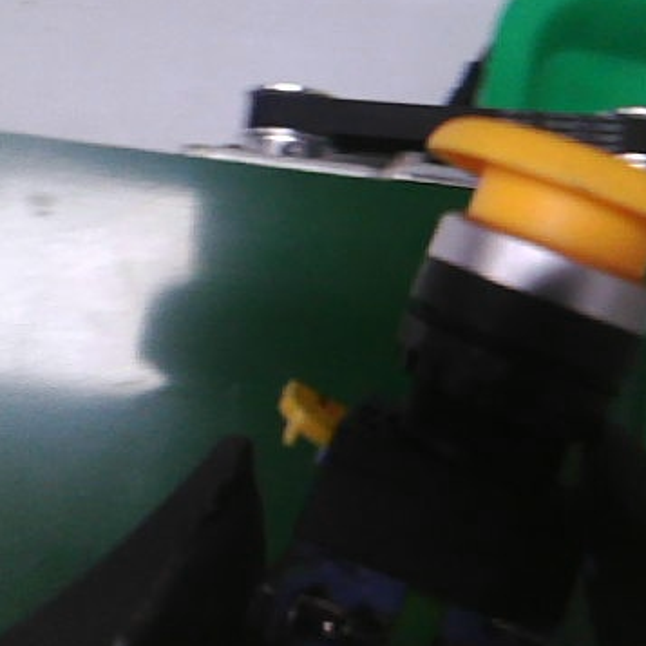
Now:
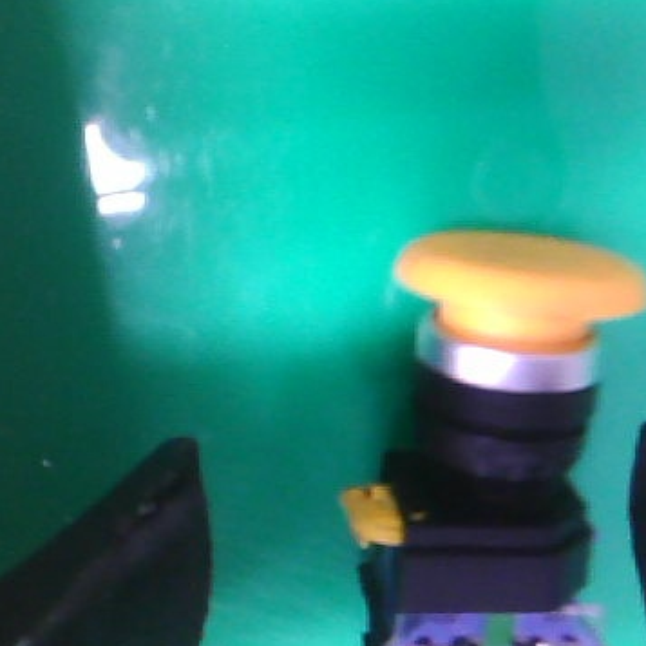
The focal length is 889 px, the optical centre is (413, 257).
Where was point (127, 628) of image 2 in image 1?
on the gripper
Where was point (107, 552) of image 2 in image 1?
on the gripper
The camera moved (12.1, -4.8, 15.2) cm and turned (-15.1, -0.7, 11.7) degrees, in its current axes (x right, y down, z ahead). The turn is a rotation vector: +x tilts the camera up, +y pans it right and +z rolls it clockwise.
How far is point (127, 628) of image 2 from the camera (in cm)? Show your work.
Same point in image 1: it moves with the camera, so can't triangulate
Depth by eye ~ 8.6 cm
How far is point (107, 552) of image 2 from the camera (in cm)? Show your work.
Same point in image 1: it moves with the camera, so can't triangulate
Depth by eye ~ 8.4 cm
